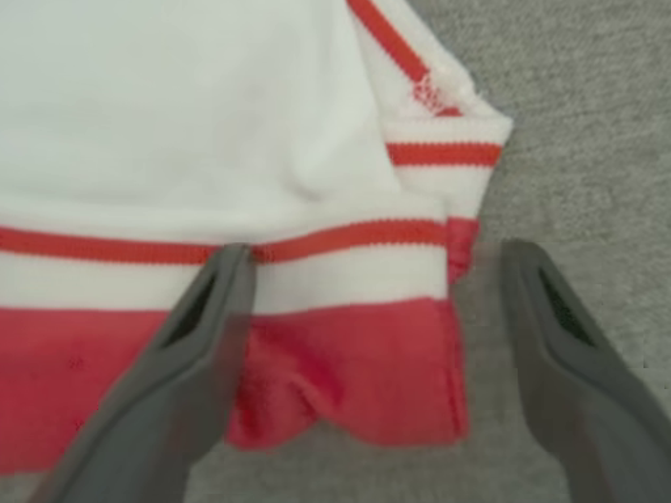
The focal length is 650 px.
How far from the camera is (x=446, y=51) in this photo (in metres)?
0.104

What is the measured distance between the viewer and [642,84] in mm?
104

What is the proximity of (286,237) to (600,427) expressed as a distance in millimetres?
51

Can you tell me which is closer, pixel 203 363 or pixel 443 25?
pixel 203 363

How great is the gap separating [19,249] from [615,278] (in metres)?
0.092

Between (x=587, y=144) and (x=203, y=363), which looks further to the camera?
(x=587, y=144)

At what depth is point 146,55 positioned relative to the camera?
0.103m

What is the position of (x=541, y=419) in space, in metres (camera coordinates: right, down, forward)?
(0.027, 0.022, 0.086)

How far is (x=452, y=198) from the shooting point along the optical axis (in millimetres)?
100

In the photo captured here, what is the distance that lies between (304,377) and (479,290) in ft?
0.097

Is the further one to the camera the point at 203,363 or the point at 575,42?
the point at 575,42

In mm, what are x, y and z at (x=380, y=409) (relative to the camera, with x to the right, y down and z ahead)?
(7, 23, 96)

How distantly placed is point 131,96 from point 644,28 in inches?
3.36

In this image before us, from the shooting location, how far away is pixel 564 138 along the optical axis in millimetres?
103

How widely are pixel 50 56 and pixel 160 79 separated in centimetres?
1.9

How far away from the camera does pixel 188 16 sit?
103 mm

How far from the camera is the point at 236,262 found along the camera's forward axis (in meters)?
0.095

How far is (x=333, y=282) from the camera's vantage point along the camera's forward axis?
0.319ft

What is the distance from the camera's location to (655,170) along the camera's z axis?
101 mm

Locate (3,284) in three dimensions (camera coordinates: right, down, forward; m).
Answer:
(-0.051, 0.005, 0.101)

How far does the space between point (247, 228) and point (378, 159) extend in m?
0.023
